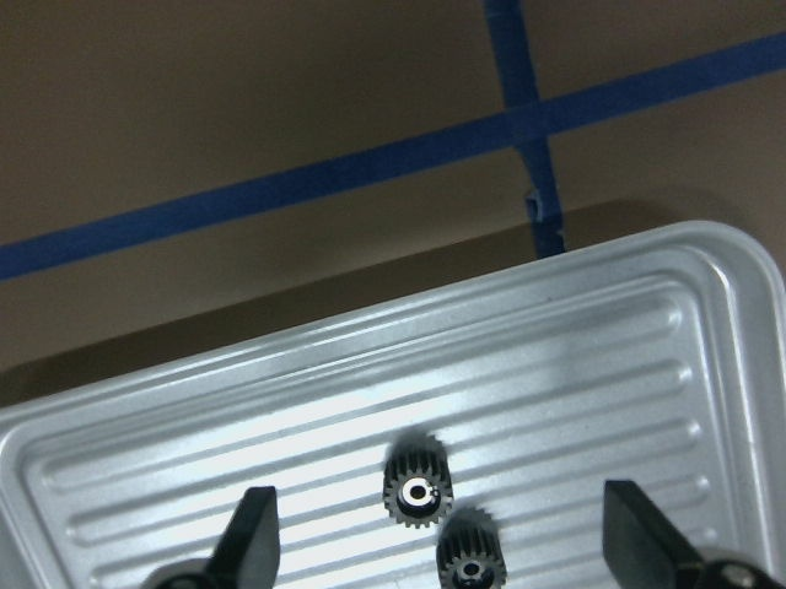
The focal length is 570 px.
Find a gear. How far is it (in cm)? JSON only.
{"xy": [419, 490], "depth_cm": 17.8}
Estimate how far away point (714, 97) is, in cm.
16.3
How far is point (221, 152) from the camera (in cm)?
16.5
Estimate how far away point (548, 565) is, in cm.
19.0
